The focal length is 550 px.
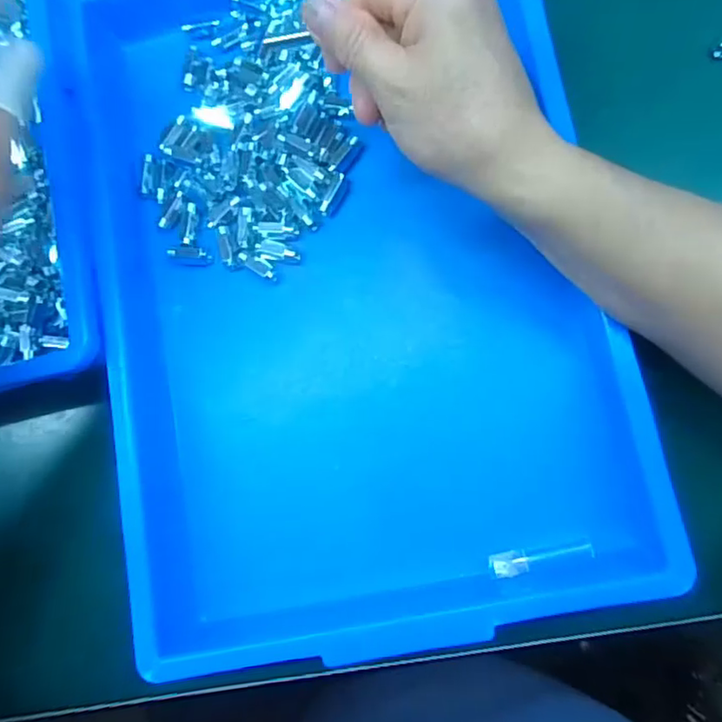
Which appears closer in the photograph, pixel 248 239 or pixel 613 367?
pixel 613 367

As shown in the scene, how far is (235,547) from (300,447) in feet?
0.23

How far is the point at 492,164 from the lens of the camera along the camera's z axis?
9.45 inches

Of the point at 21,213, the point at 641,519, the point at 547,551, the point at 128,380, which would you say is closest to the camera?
the point at 641,519

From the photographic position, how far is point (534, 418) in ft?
1.00

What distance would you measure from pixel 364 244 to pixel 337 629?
0.748 ft

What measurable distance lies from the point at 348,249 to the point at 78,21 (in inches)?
8.87

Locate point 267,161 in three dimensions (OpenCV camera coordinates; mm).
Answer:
(-60, -130, 365)

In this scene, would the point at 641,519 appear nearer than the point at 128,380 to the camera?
Yes

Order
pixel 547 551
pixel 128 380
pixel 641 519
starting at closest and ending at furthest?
pixel 641 519 < pixel 547 551 < pixel 128 380

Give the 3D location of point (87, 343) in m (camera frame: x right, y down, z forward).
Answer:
(-0.150, -0.010, 0.323)

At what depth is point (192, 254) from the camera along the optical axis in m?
0.37

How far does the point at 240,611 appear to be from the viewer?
0.33 metres

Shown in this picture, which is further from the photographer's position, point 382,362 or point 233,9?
point 233,9

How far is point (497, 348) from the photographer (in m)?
0.32

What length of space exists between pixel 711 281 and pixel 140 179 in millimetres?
348

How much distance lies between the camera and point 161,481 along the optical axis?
34.1 centimetres

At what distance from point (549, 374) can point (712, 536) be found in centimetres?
12.8

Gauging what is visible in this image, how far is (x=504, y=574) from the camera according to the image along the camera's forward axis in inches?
11.86

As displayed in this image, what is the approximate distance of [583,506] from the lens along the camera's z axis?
11.26 inches

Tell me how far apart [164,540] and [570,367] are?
0.25 meters

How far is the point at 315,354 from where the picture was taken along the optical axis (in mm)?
352

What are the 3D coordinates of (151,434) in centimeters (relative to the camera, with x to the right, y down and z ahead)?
(-12.3, 4.4, 34.4)
